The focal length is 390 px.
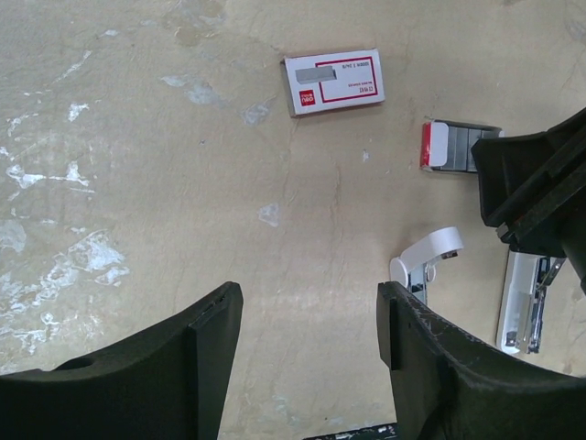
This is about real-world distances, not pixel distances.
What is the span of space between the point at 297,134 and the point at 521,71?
0.213 metres

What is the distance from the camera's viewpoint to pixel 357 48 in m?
0.287

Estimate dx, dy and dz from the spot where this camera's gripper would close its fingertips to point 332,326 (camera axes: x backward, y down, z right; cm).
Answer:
(-15.9, 5.7, 2.4)

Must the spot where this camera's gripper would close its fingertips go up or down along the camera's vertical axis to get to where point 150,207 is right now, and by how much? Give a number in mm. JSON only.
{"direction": "up", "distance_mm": 34}

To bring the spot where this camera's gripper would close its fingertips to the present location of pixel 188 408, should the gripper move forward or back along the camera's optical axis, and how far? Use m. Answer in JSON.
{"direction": "back", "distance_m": 0.056}

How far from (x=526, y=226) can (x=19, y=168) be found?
0.293 m

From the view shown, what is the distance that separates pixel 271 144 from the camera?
280 mm

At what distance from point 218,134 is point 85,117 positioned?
78 millimetres

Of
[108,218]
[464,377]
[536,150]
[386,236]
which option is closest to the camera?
[464,377]

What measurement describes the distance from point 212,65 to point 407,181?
0.547 feet

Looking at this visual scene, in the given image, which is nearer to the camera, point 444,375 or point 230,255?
point 444,375

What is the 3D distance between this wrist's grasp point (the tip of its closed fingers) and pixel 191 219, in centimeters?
14.8

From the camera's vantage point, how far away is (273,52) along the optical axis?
273 mm

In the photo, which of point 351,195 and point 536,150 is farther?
point 351,195

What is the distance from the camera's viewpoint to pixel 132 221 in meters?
0.264

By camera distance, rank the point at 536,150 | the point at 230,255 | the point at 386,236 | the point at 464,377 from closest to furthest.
the point at 464,377 → the point at 536,150 → the point at 230,255 → the point at 386,236

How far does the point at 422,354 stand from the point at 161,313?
0.740ft

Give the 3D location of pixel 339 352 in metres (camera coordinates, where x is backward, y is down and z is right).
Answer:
(-0.311, 0.106, 0.037)

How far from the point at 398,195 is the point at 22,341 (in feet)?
0.892

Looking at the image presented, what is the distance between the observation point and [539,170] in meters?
0.202

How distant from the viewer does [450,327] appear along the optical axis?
9.4 centimetres

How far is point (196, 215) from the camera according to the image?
273 millimetres

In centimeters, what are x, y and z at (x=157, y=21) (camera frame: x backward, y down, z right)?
(-25.5, -12.3, -8.3)

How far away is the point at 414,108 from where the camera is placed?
304mm

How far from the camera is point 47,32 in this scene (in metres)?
0.242

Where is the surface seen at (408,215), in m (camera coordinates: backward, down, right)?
(-0.313, -0.003, 0.094)
